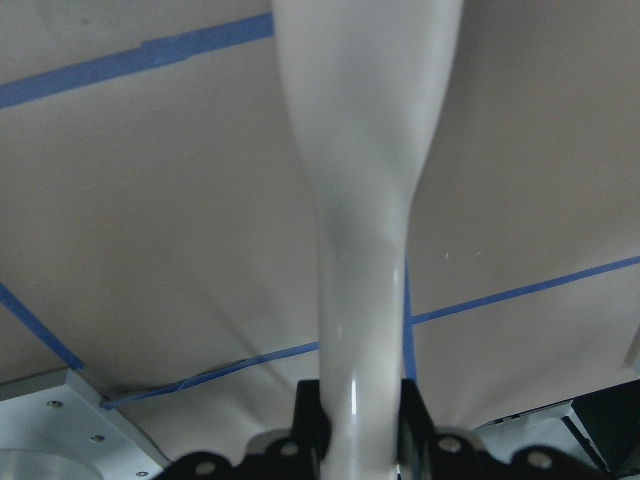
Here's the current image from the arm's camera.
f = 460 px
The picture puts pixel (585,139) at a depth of 0.280 meters.
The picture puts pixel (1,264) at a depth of 0.257 meters.
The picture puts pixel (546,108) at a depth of 0.259 meters.
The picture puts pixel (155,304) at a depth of 0.301 meters.
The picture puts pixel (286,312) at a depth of 0.332 meters.
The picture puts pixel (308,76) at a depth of 0.117 meters.
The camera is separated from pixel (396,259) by 0.124 meters.
